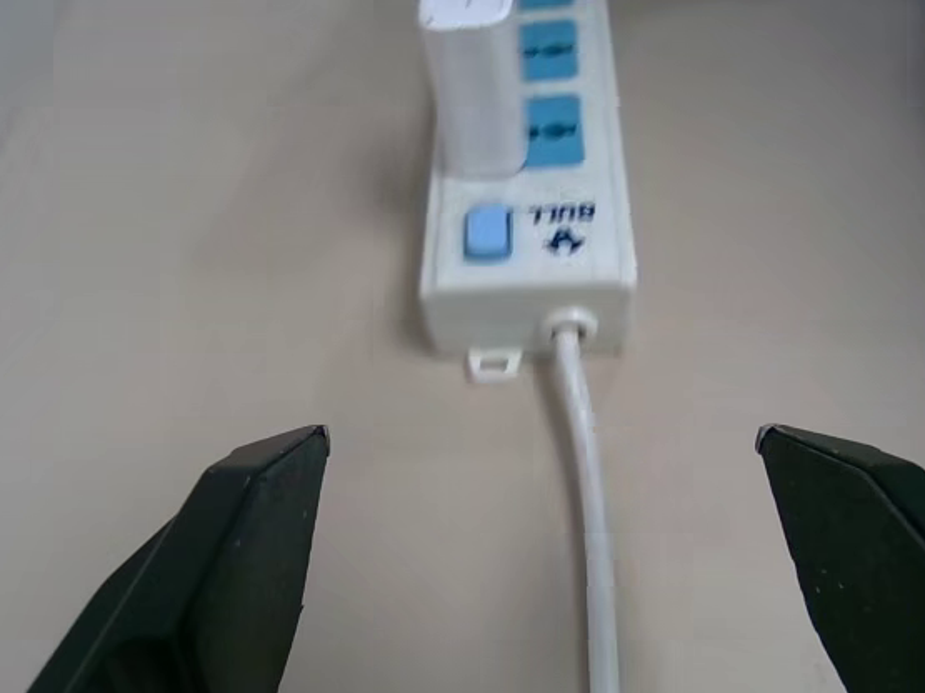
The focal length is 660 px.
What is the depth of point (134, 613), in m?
0.06
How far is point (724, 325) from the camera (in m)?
0.20
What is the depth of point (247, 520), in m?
0.07
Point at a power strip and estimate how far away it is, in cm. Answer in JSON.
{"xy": [525, 249], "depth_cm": 17.6}
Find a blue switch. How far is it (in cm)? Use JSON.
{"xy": [489, 224], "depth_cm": 17.8}
